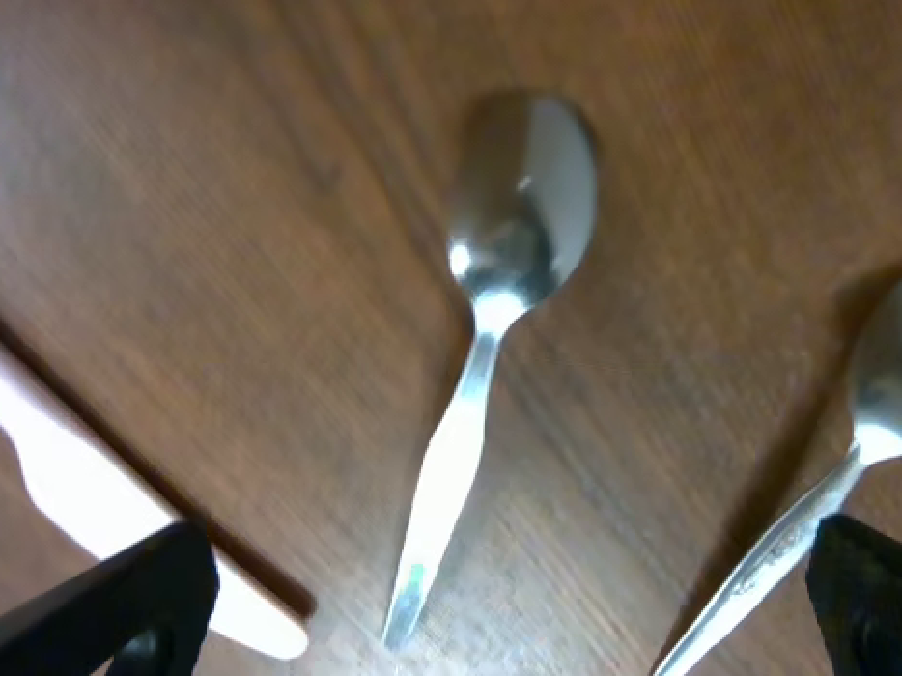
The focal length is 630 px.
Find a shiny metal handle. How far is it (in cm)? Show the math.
Position in the image: (452, 452)
Endpoints: (418, 481), (465, 497)
Apparent size = sqrt((465 - 418)^2 + (497 - 481)^2) = 50 px
Physical size: about 1.2 cm
Distance from the camera = focal length * physical size / apparent size = 630 * 1.2 / 50 = 15.1 cm
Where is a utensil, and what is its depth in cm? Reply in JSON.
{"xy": [87, 491], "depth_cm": 14.2}
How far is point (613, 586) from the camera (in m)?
0.159
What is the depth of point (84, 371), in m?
0.135
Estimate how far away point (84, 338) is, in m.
0.133
